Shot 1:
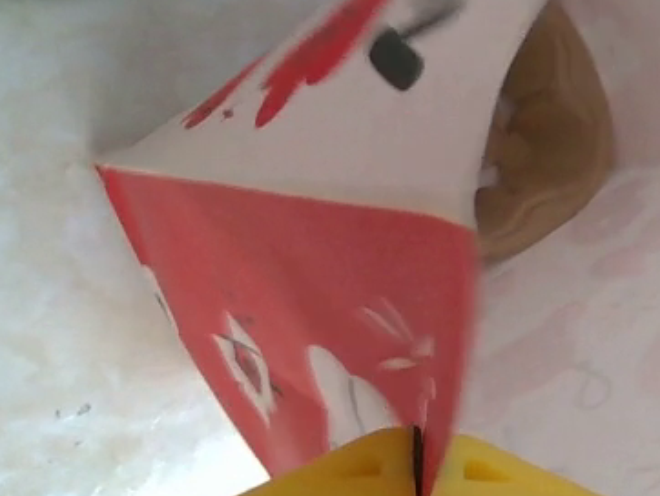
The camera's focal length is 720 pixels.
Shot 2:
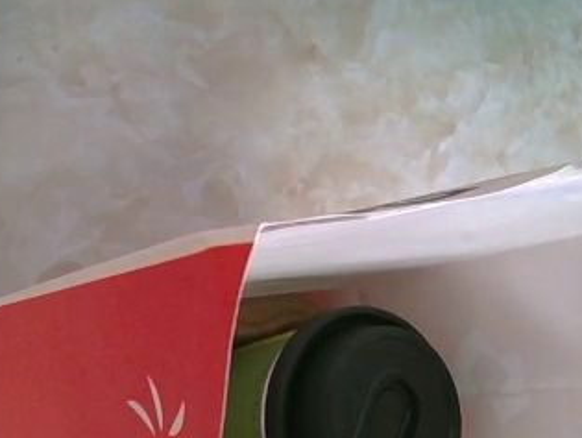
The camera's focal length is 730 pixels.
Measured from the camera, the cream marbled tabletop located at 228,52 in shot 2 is 0.421 metres away.
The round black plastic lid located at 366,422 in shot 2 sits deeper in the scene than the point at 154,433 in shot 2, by 0.159 metres.
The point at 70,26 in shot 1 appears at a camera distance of 0.298 metres.
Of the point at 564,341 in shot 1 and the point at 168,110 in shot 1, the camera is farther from the point at 168,110 in shot 1.
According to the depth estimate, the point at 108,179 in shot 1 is 0.296 metres from the camera.
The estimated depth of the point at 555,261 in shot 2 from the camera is 0.273 metres.
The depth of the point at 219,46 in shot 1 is 0.316 metres.
